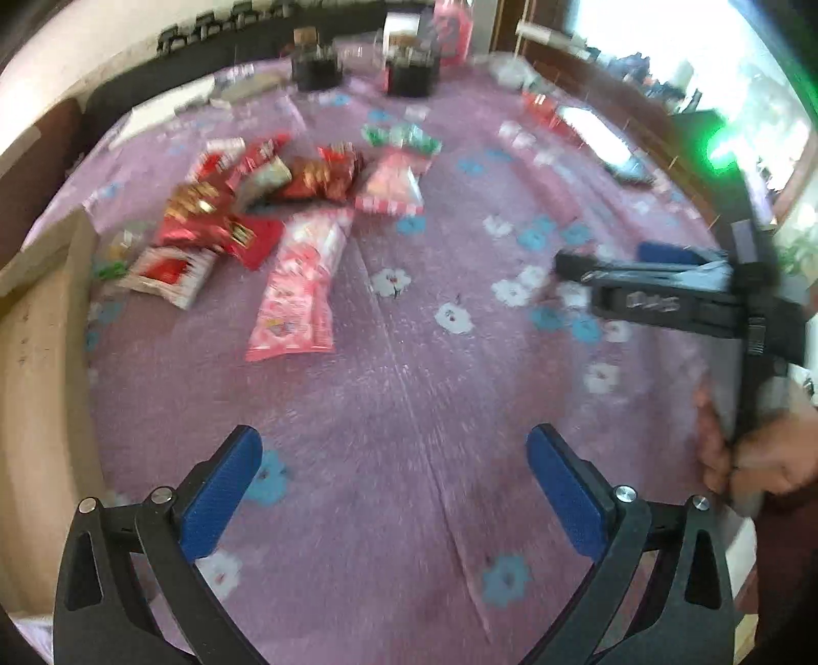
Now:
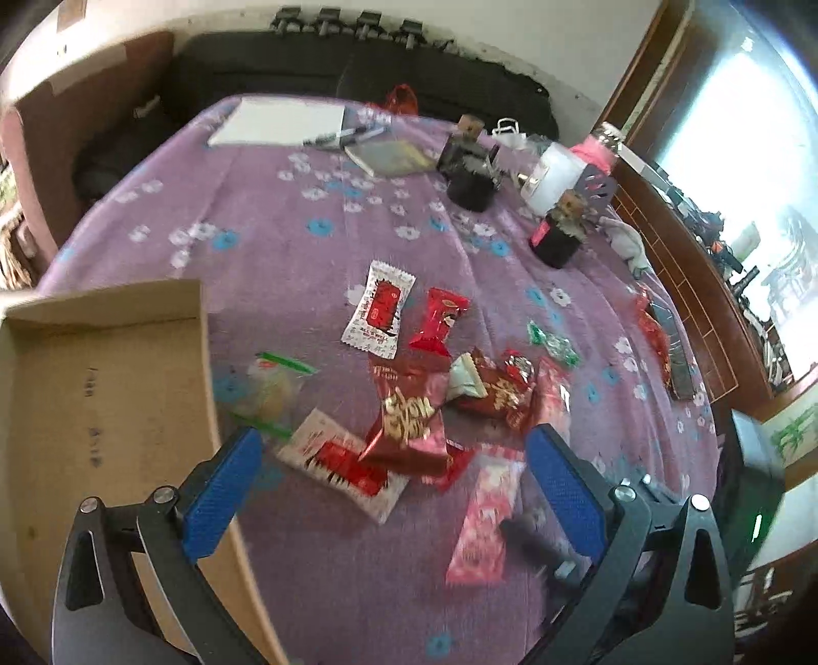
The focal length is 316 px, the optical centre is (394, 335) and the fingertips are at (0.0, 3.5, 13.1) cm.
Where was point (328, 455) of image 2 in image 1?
[149, 268]
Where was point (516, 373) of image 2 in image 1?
[330, 154]
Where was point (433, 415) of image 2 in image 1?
[219, 196]
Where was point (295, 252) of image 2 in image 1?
[157, 171]
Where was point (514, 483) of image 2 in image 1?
[327, 232]
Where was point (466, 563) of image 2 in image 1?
[270, 332]
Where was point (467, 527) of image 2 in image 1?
[267, 289]
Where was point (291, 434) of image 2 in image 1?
[129, 267]
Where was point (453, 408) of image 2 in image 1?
[272, 204]
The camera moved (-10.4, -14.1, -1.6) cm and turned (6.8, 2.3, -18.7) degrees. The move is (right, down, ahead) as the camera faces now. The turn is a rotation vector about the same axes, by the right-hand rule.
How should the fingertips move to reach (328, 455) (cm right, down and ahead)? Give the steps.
Same point in image 1: (149, 268)
Lens distortion: too large to triangulate
Estimated depth ~ 16.9 cm
Right of the camera ~ -3.7 cm
Down from the camera ~ 6.8 cm
From the fingertips = (right, down, depth) - fingertips = (-3.7, 6.8, 16.9) - (0.0, 3.5, 13.1) = (-3.7, 3.3, 3.8) cm
Between the fingers? no
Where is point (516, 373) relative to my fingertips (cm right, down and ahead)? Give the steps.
Same point in image 1: (330, 154)
Lens distortion: too large to triangulate
Estimated depth ~ 22.4 cm
Right of the camera ~ 9.2 cm
Down from the camera ~ 2.8 cm
From the fingertips = (right, down, depth) - fingertips = (9.2, 2.8, 22.4) - (0.0, 3.5, 13.1) = (9.2, -0.7, 9.3) cm
Between the fingers? no
